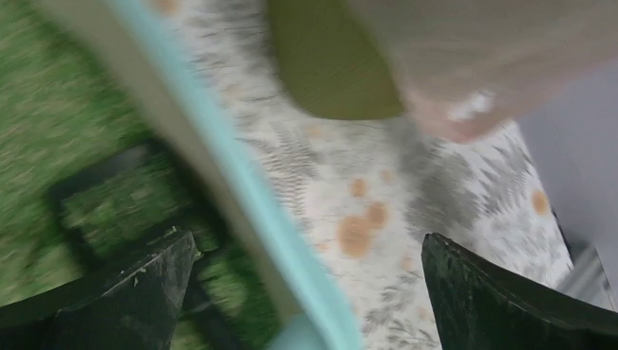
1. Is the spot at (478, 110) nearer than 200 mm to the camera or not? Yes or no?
No
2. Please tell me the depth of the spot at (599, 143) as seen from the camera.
616 mm
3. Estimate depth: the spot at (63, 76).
312 mm
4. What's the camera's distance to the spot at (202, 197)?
325 mm
